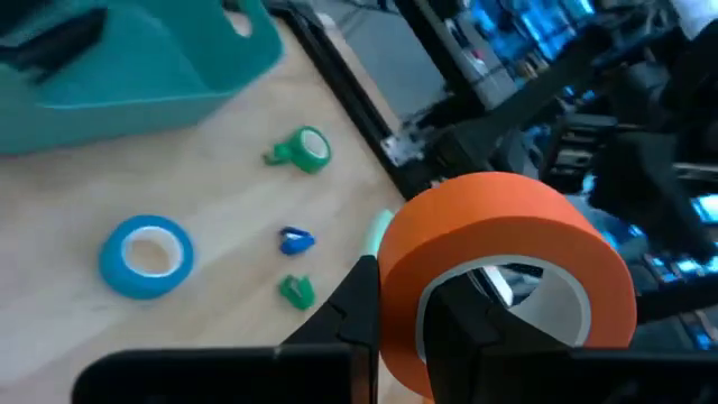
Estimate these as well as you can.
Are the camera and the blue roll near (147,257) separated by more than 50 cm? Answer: no
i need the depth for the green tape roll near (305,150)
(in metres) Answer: 0.469 m
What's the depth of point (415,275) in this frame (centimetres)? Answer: 8.6 cm
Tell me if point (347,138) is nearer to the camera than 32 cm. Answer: no
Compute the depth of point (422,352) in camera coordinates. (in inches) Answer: 3.7 in
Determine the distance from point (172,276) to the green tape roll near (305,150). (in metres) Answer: 0.239 m
